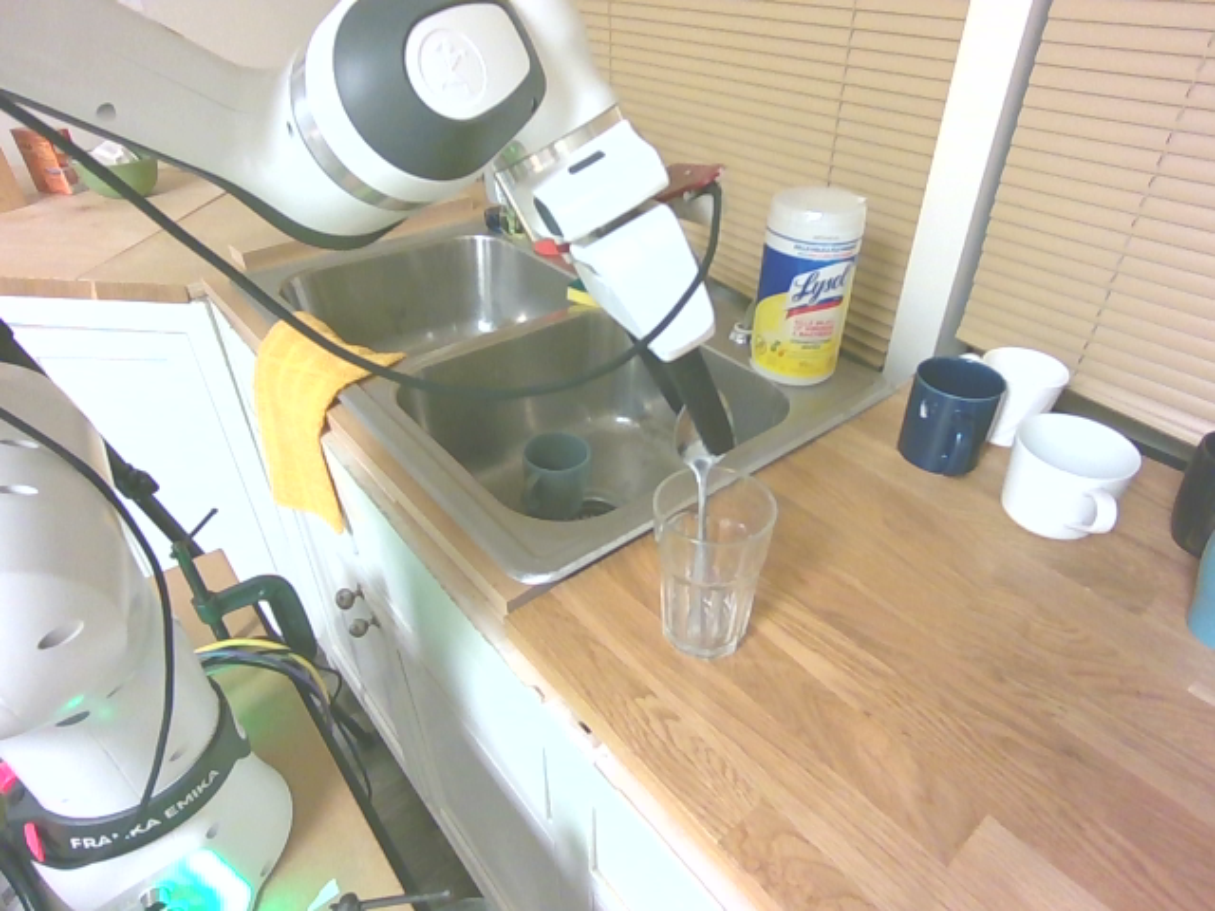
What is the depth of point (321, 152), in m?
0.351
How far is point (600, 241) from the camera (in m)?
0.388
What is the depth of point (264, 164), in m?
0.402
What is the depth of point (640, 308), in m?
0.391
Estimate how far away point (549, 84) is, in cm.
39.5
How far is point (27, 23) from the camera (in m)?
0.327
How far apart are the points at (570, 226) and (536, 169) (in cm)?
5.5
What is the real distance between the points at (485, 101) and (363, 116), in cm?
5.8
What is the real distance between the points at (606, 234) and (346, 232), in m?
0.156
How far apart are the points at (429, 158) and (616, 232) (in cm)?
9.9
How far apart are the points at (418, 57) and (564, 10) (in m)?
0.104
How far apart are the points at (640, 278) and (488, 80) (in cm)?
11.7
